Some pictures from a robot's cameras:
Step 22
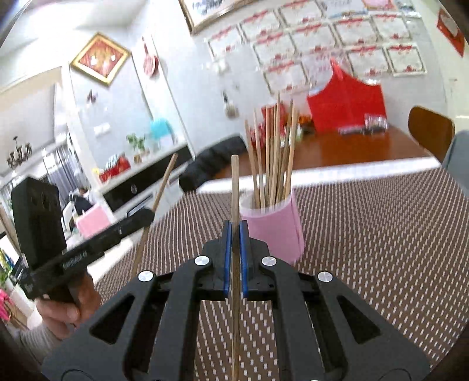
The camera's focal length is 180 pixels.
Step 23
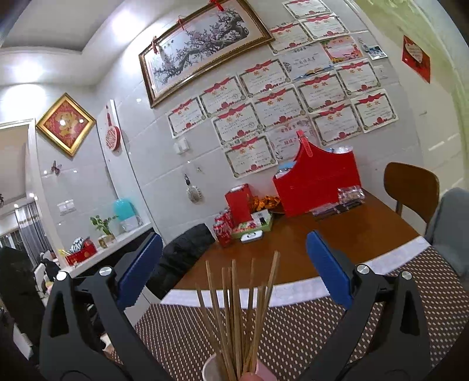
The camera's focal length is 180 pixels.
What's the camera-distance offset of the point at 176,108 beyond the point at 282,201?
265 mm.
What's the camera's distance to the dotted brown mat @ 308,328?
246 mm.
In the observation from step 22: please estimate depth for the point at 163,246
410 mm.
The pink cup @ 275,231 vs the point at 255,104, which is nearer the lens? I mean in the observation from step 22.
The pink cup @ 275,231.
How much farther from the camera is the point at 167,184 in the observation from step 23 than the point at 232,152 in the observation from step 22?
282 mm.
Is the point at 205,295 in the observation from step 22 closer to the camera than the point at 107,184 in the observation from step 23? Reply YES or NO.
YES.
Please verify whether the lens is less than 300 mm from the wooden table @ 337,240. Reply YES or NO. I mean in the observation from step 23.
NO.
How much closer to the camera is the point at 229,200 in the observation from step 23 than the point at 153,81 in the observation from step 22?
409 mm.
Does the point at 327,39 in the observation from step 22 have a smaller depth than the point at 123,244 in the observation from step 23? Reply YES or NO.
YES.
